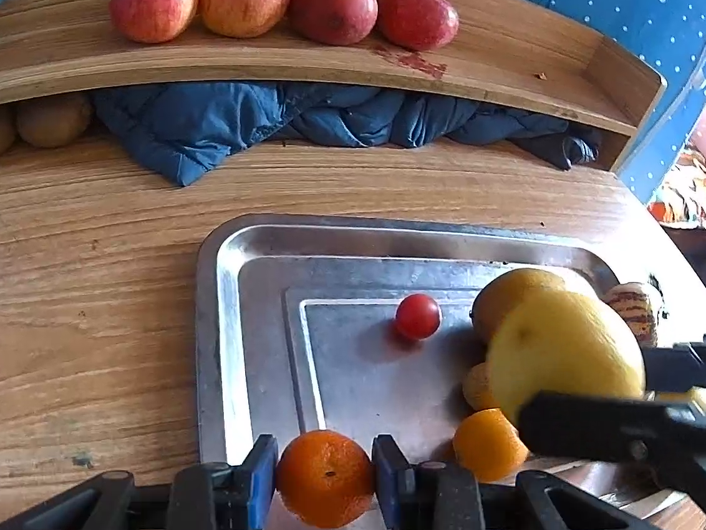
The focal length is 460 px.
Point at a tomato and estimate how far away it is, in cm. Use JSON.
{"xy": [418, 315], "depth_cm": 23.5}
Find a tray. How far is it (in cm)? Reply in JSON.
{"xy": [221, 301], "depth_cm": 22.0}
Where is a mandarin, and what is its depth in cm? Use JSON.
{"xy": [325, 477], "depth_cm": 13.6}
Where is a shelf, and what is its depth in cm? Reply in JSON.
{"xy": [259, 58], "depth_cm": 27.2}
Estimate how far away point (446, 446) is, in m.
0.21
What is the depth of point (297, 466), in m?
0.14
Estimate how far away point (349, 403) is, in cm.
21.7
